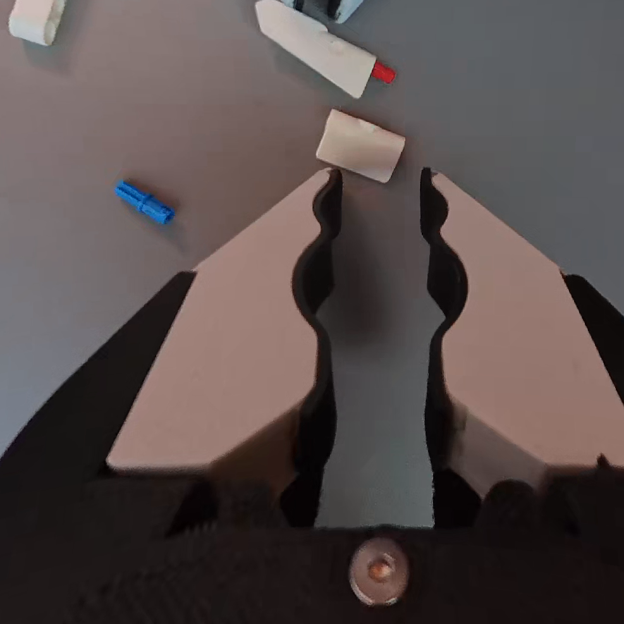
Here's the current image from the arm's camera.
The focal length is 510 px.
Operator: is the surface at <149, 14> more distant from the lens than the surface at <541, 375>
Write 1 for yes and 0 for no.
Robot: 1
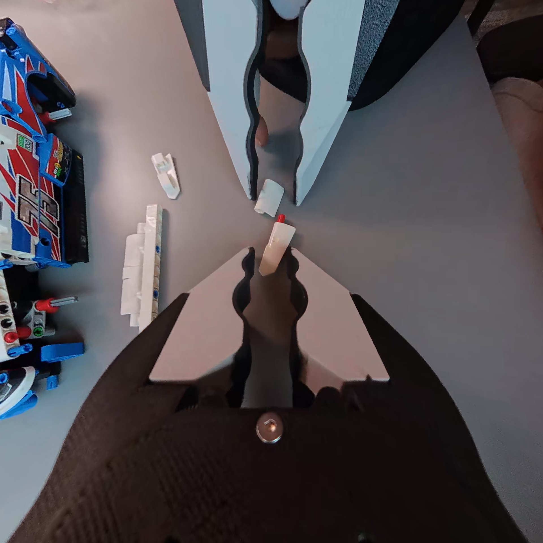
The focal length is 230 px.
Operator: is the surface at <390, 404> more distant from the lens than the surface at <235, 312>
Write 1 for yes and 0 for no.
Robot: 0
